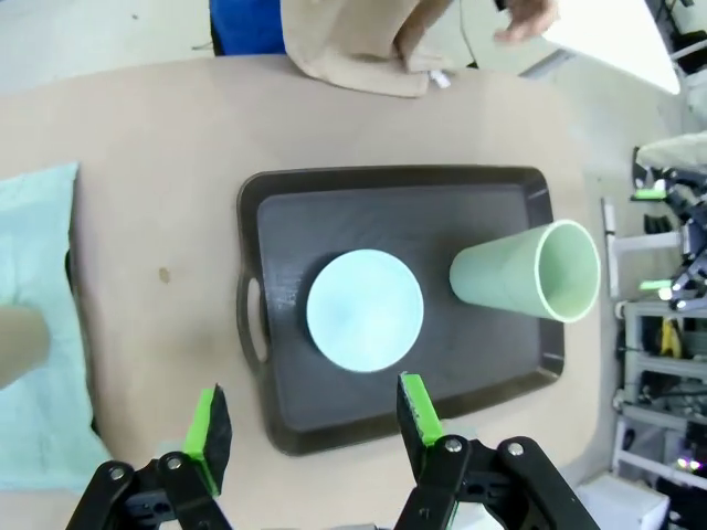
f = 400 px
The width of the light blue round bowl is 12 cm.
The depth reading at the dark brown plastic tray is 41 cm.
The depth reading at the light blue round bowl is 37 cm.
